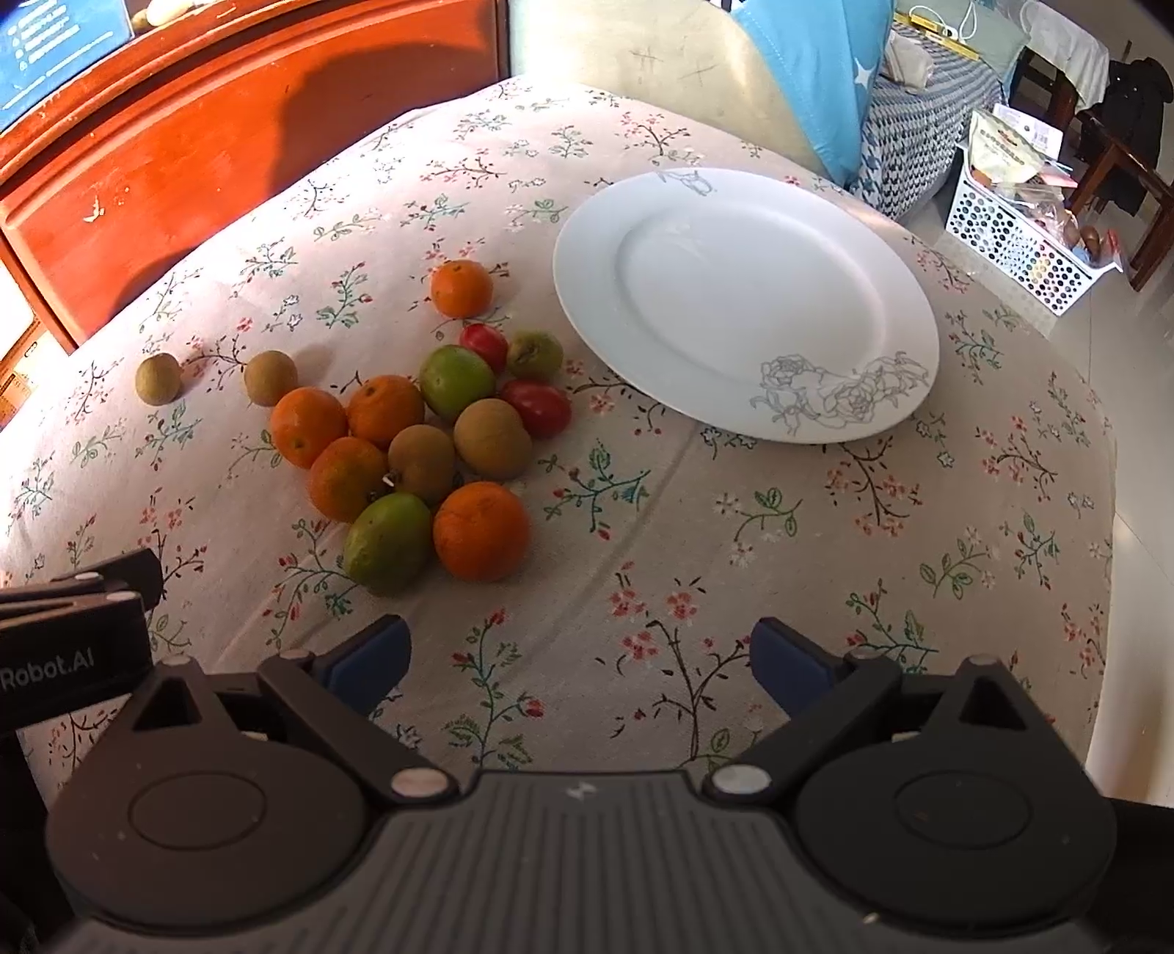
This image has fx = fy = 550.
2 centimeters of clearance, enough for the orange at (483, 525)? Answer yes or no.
No
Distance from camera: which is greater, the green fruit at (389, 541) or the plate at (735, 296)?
Looks like the plate.
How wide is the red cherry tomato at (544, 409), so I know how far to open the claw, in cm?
Approximately 1.8 centimeters.
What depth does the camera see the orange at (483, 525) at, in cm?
17.3 centimeters from the camera.
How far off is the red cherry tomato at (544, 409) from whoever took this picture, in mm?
209 millimeters or so.
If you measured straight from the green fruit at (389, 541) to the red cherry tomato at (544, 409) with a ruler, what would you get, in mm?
About 78 millimeters apart.
